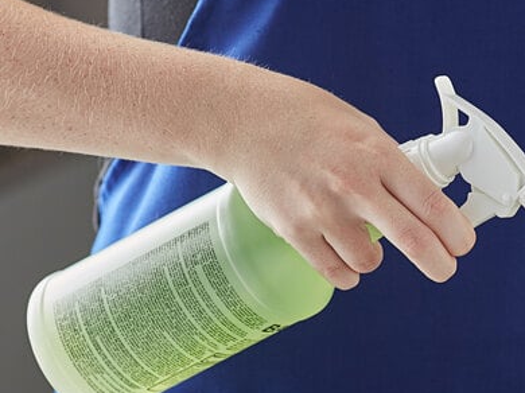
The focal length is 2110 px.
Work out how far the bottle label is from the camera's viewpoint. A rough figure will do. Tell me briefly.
Approximately 116cm.
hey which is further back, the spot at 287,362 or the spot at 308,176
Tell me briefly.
The spot at 287,362 is farther.
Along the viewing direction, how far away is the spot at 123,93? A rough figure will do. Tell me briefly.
The depth is 112cm.
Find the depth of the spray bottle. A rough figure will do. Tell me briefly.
About 114cm from the camera.
